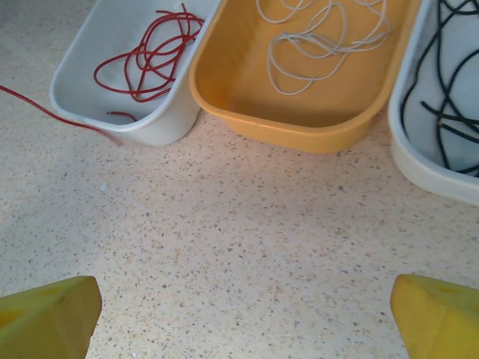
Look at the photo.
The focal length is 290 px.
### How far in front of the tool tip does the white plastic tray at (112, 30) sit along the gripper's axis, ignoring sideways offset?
32.7 centimetres

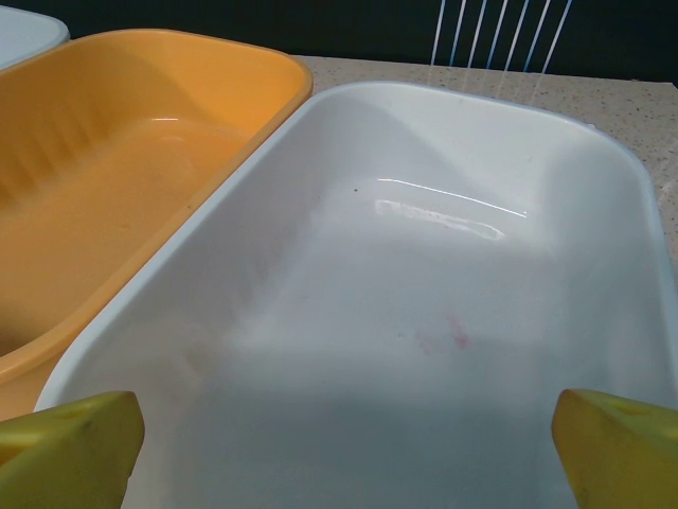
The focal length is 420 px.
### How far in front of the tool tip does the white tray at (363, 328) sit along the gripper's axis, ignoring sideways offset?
9.1 centimetres

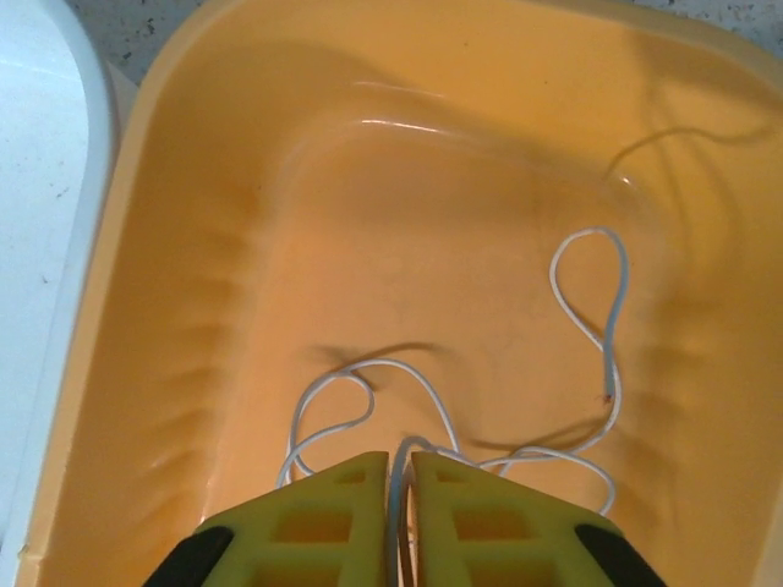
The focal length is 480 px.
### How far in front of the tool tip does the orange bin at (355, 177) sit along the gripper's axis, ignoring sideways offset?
9.9 centimetres

